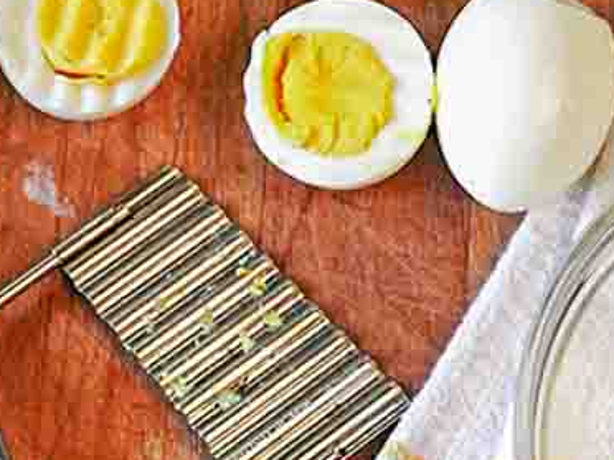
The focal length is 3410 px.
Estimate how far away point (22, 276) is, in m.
0.767
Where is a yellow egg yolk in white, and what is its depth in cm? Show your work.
Location: (339, 93)
Edges: (291, 177), (388, 9)
Apparent span = sqrt((388 - 291)**2 + (177 - 9)**2) = 194 px
Physical span ~ 4.4 cm
Distance from the camera = focal length * physical span / apparent span = 3410 * 4.4 / 194 = 77.3 cm
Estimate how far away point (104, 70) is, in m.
0.769
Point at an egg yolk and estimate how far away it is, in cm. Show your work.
Location: (99, 23)
Edges: (38, 5), (165, 43)
Apparent span = sqrt((165 - 38)**2 + (43 - 5)**2) = 133 px
Physical span ~ 3.0 cm
Distance from the camera = focal length * physical span / apparent span = 3410 * 3.0 / 133 = 76.9 cm
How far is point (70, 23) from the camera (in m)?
0.768
